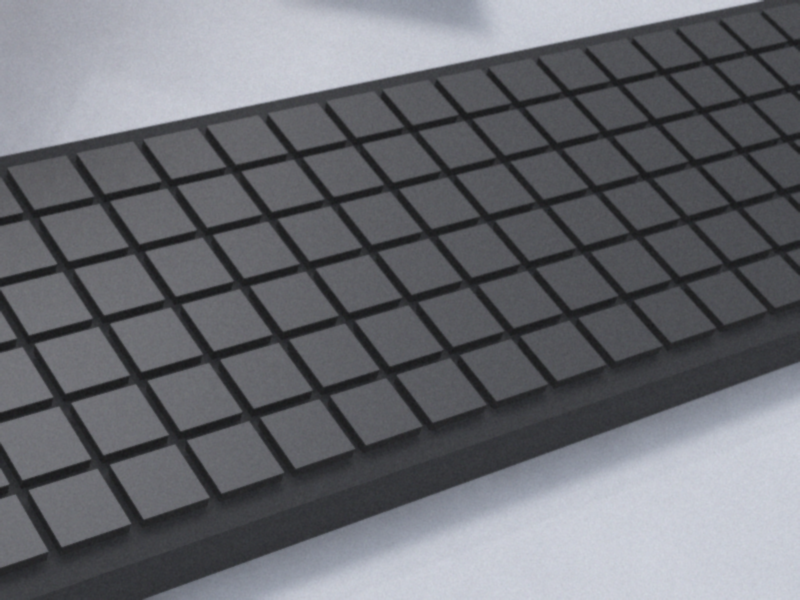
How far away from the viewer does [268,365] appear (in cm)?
42.2

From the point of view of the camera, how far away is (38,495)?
0.379m

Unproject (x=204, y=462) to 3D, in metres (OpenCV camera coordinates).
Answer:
(-0.043, 0.036, 0.397)

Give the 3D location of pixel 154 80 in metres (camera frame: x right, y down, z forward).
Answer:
(-0.070, -0.063, 0.515)

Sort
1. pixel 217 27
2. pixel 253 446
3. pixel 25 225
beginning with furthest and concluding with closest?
pixel 217 27
pixel 25 225
pixel 253 446

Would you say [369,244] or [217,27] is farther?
[217,27]

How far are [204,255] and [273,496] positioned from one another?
7.3cm

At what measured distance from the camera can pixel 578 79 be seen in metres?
0.537

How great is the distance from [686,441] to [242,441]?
124 millimetres

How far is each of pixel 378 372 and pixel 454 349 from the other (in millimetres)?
23

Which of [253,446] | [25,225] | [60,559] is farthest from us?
[25,225]

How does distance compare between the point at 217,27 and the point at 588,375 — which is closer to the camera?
the point at 588,375

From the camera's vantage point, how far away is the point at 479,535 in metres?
0.424

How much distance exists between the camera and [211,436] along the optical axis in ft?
1.321

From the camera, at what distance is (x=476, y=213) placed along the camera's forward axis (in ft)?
1.577

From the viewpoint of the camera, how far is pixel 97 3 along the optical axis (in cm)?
53.4

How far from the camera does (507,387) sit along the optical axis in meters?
0.437

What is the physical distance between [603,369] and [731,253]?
0.066m

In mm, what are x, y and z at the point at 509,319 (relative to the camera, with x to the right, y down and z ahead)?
(28, 5, 454)

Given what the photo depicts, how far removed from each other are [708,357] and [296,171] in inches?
4.64

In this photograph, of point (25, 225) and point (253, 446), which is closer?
point (253, 446)

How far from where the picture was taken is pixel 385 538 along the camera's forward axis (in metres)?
0.416

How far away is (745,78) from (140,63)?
186mm
